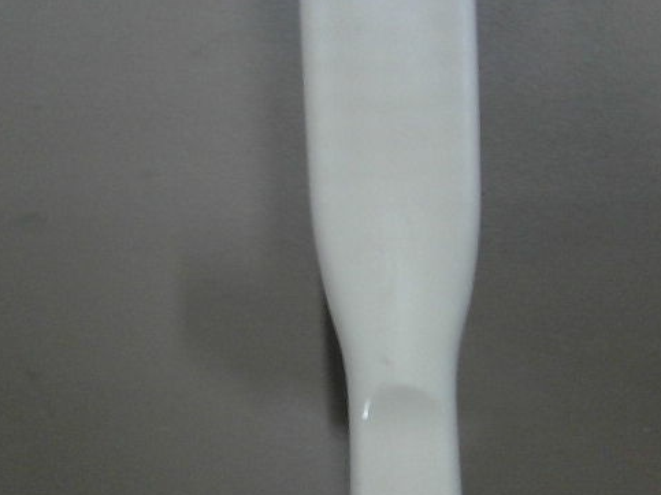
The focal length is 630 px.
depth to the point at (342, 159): 12 centimeters.
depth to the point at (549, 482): 22 centimeters.
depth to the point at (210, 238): 23 centimeters.
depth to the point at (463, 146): 13 centimeters.
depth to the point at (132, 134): 24 centimeters.
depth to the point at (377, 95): 12 centimeters.
